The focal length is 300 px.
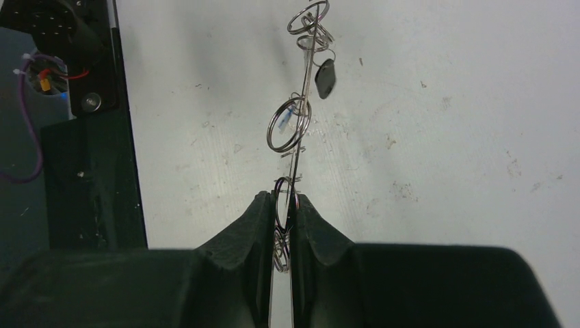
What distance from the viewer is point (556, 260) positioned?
35.8 centimetres

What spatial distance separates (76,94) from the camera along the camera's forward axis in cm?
43.9

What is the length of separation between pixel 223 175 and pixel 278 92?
140 millimetres

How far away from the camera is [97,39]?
0.430m

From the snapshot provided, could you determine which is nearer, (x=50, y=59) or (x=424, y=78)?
(x=424, y=78)

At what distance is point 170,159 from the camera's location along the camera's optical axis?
418 millimetres

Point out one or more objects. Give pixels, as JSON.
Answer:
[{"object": "ring", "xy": [297, 137]}]

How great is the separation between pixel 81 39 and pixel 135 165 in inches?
7.22

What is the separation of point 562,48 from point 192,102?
0.526 m

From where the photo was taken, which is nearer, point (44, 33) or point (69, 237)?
point (44, 33)

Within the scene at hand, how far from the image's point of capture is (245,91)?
42.9cm

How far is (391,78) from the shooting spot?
417 mm

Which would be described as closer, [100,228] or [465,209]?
[465,209]

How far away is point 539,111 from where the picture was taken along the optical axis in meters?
0.393

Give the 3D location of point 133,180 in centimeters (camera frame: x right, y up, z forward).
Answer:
(-21.8, -2.3, 41.5)

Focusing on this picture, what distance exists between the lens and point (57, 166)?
0.425 metres

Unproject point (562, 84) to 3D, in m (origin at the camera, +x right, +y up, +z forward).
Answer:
(0.373, 0.107, 0.398)

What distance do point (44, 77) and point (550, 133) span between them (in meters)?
0.716
